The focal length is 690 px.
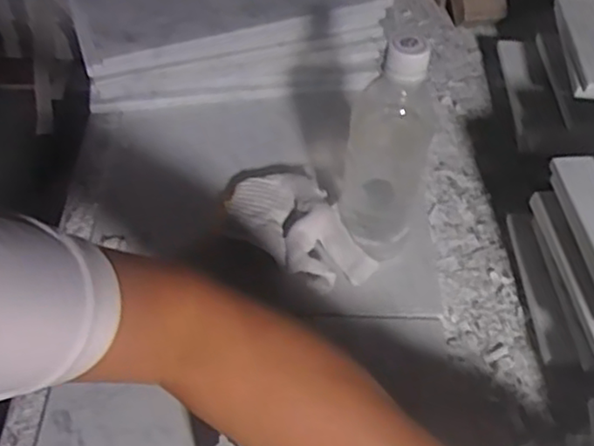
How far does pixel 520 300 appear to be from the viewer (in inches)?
23.46

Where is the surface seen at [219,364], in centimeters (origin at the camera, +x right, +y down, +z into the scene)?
(-3.7, 6.8, 33.0)

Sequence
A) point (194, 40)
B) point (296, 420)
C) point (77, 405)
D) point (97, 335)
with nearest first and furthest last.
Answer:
point (97, 335)
point (296, 420)
point (77, 405)
point (194, 40)

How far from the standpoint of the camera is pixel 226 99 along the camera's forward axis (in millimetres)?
753

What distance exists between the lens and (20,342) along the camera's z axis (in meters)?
0.266

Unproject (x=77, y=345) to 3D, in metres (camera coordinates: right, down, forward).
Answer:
(-0.091, 0.051, 0.285)

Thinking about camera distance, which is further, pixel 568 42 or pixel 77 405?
pixel 568 42

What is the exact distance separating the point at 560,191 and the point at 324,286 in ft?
0.662

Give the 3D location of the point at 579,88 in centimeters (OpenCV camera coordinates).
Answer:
(26.1, -12.4, 63.3)

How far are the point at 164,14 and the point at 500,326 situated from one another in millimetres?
444

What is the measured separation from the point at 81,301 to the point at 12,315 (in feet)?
0.093

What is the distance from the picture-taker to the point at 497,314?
0.584 m

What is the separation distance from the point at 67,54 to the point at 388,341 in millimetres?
1512

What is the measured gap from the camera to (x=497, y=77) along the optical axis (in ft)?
2.653

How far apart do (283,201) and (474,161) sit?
21.6cm

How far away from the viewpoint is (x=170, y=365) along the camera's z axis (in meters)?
0.329

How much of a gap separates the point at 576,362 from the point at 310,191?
265 millimetres

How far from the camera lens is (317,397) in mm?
330

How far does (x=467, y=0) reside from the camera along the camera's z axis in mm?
827

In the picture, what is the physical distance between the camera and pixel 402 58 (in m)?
0.464

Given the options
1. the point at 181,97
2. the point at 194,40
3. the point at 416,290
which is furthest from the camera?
the point at 181,97

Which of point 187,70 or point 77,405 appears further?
point 187,70

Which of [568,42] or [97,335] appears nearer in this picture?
[97,335]
